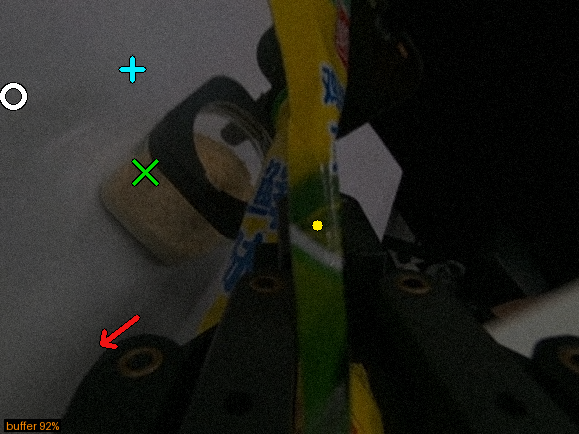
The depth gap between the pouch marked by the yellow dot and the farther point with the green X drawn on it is 4.5in.
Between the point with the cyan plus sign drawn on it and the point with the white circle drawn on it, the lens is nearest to the point with the white circle drawn on it.
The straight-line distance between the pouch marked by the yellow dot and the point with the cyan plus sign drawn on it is 9.7in.
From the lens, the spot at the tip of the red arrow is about 8.0in away.
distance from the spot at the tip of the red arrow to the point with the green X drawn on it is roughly 3.7in
